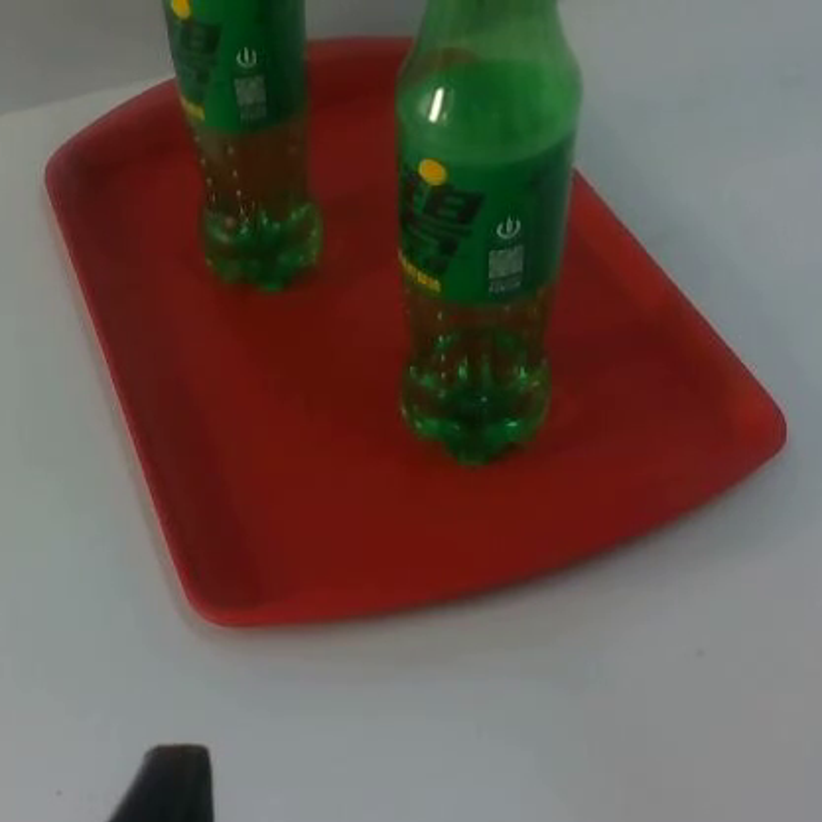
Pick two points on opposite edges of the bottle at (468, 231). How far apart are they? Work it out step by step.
Actual size ≈ 5.6 cm
Endpoints: (401, 231), (562, 231)
Size in the image = 562 − 401 = 161 px
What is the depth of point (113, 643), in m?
0.478
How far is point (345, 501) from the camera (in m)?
0.508
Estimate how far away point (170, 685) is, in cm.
46.3
